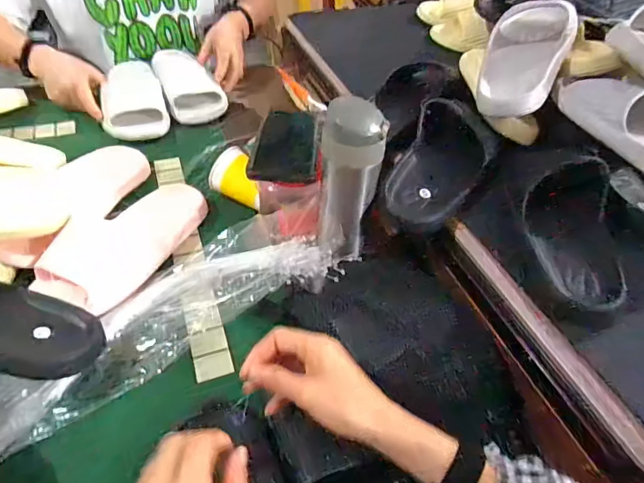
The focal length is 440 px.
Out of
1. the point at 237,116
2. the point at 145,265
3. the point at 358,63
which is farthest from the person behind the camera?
the point at 358,63

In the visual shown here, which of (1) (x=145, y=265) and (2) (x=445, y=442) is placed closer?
(2) (x=445, y=442)

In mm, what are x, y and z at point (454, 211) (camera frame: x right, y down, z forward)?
(153, -34, 503)

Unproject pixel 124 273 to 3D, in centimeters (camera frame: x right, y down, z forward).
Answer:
(-23.8, 3.9, 55.4)

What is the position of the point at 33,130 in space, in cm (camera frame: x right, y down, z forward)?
(-47.6, -18.4, 76.3)

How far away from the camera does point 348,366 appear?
378 millimetres

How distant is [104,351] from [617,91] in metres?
0.611

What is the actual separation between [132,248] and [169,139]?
274 millimetres

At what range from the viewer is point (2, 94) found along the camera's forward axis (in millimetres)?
758

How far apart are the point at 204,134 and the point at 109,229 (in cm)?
27.4

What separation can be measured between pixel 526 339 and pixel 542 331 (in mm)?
19

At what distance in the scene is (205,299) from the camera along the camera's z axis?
506 mm

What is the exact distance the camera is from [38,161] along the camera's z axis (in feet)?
2.079

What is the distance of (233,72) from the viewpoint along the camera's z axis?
33.60 inches

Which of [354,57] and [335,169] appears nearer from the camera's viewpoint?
[335,169]

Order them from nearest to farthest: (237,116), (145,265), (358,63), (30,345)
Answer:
1. (30,345)
2. (145,265)
3. (237,116)
4. (358,63)

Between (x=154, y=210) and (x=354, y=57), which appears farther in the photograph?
(x=354, y=57)

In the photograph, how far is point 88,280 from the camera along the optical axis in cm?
53.0

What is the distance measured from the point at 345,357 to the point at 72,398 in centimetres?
27.4

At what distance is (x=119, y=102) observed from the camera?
30.52 inches

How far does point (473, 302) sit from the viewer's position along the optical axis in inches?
19.09

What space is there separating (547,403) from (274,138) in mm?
385

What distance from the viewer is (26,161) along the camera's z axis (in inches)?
24.71
